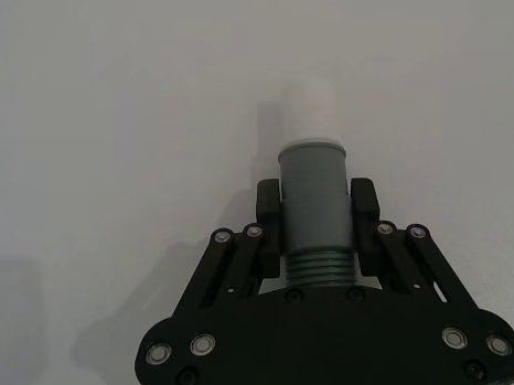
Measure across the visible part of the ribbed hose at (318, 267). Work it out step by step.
True size ≈ 2.3 cm
Endpoints: (287, 267), (354, 267)
Apparent size = 354 - 287 = 67 px
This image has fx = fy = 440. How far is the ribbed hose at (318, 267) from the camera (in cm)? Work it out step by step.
Depth = focal length × true size / apparent size = 440 × 2.3 / 67 = 15.1 cm
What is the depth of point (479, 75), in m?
0.20
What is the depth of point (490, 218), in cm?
17.1
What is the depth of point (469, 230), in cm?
17.0
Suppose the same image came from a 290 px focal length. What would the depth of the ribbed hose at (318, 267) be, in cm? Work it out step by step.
Depth = focal length × true size / apparent size = 290 × 2.3 / 67 = 10.0 cm
